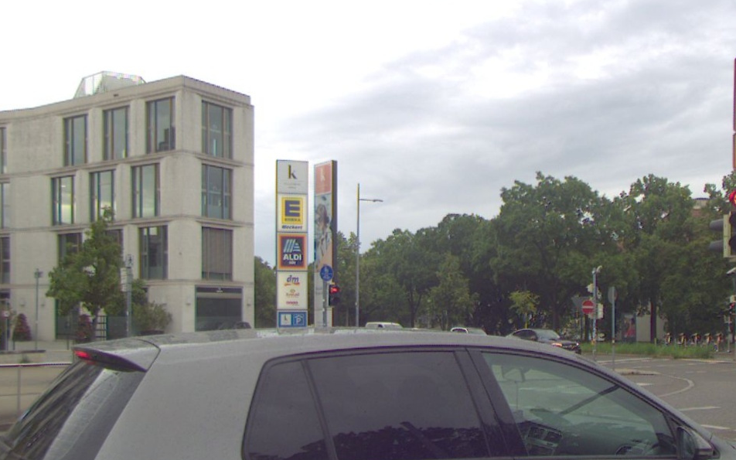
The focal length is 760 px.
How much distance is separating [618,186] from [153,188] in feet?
147

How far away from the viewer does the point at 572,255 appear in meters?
57.8

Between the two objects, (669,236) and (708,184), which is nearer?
(669,236)

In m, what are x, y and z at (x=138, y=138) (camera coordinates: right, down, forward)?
(-15.03, -5.66, 51.14)

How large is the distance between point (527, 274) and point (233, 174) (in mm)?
27432

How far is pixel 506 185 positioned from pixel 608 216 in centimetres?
880

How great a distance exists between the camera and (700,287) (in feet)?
182

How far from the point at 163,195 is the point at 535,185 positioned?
29594 mm

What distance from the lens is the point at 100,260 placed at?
21925mm

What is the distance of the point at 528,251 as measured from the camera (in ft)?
199

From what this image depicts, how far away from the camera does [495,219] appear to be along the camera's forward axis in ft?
207

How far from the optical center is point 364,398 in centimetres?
354

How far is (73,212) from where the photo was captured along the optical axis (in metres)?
54.2

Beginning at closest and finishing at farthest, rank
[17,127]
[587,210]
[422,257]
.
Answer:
[17,127] < [587,210] < [422,257]

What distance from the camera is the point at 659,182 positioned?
72.4m

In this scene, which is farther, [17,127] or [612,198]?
[612,198]

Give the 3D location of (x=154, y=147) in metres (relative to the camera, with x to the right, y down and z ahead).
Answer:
(-13.69, -4.99, 50.07)

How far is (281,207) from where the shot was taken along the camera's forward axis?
39689 millimetres

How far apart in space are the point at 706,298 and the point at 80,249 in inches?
1901

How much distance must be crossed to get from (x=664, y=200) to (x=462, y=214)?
19.9 m

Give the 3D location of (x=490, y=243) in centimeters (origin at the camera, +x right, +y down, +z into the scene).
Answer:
(1065, 123, 6606)

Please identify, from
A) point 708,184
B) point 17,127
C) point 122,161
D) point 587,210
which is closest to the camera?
point 122,161

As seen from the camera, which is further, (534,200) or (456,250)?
(456,250)
